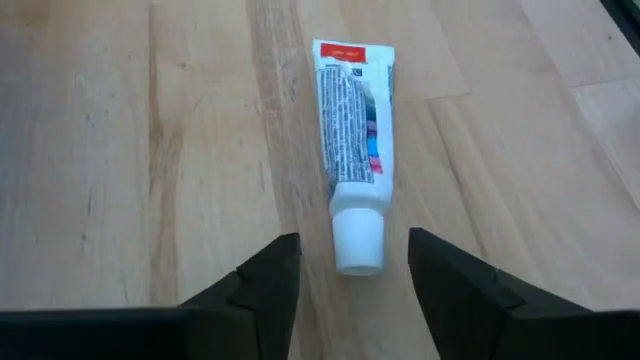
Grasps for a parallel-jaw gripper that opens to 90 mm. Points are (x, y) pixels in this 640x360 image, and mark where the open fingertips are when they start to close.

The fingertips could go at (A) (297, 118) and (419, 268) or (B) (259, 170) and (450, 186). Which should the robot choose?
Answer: B

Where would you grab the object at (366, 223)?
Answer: [[290, 144], [416, 146]]

